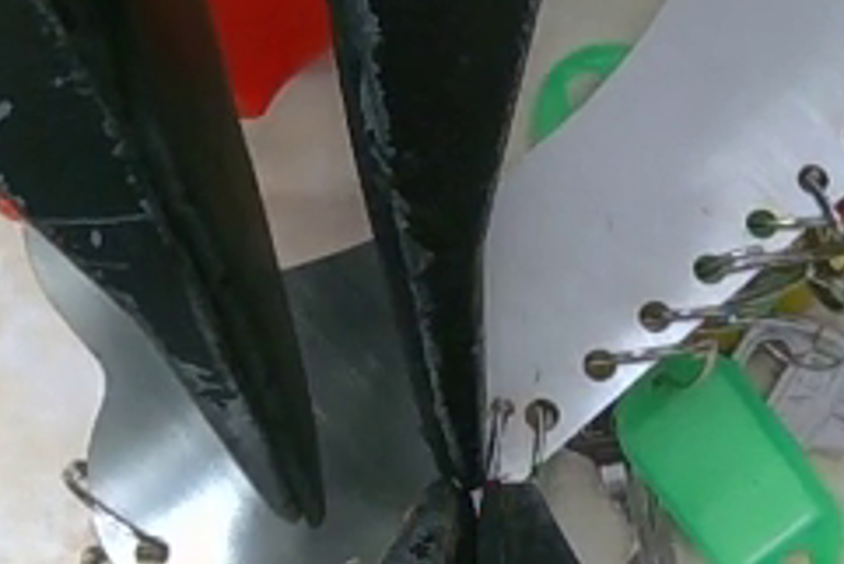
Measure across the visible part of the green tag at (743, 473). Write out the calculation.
Actual span ≈ 2.2 cm
Opposite edges: (678, 523), (793, 436)
Span in the image = √((793 − 678)² + (523 − 436)²) = 144 px
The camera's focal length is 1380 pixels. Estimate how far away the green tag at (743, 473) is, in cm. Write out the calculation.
Depth = focal length × actual span / span in the image = 1380 × 2.2 / 144 = 21.1 cm
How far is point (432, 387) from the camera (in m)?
0.133
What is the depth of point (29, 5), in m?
0.087
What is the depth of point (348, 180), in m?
0.209
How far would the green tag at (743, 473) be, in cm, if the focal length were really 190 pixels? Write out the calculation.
Depth = focal length × actual span / span in the image = 190 × 2.2 / 144 = 2.9 cm
